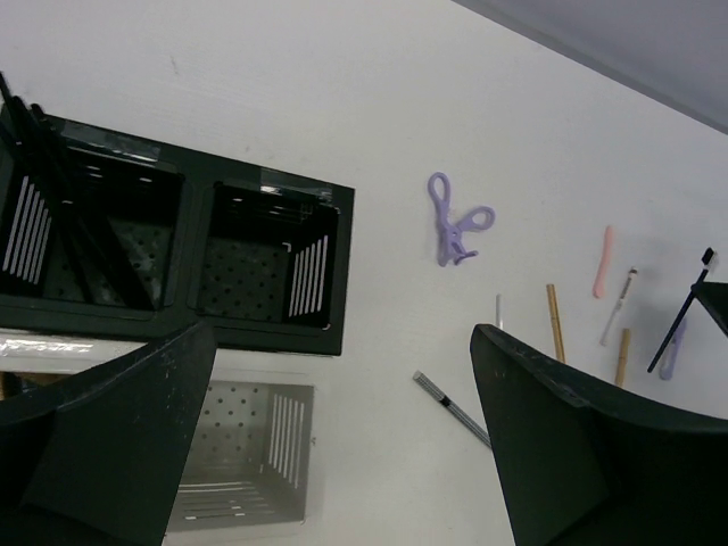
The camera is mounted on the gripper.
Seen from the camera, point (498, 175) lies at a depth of 50.6 centimeters.
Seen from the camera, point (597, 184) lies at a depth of 57.8 centimeters.
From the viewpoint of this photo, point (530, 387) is 10.0 centimeters away.
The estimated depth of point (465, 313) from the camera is 46.2 centimeters.
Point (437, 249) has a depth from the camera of 45.8 centimeters.
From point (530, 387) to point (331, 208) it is 19.5 centimeters.
